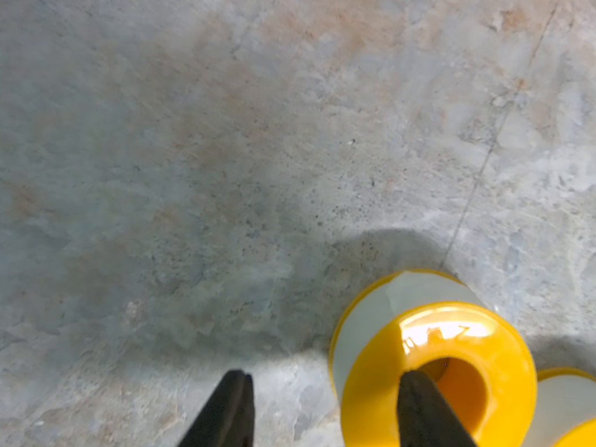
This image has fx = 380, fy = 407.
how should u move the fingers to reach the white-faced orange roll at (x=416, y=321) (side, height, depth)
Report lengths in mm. Right 23 millimeters, up 14 millimeters, forward 6 millimeters.
